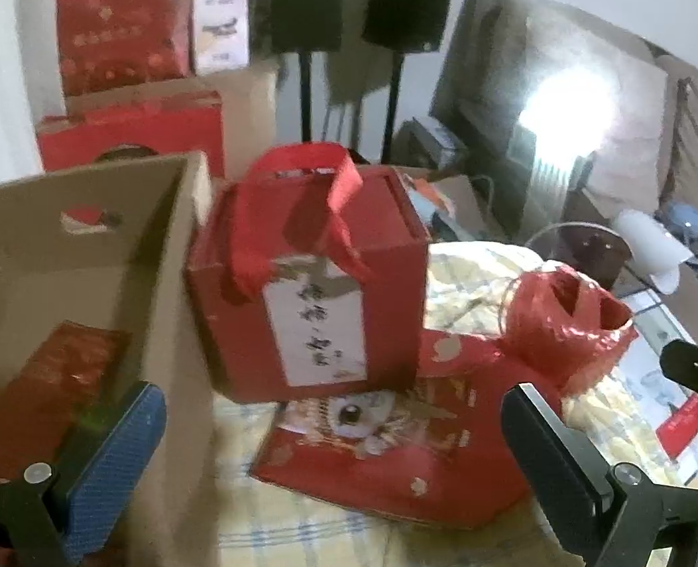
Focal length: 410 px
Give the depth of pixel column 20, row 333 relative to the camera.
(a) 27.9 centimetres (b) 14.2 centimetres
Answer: a
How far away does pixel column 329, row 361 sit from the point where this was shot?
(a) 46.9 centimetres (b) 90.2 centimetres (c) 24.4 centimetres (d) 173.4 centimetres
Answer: c
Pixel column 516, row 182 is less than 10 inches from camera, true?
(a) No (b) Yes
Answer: a
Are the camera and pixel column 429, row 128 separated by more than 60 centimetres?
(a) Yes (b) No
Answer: a
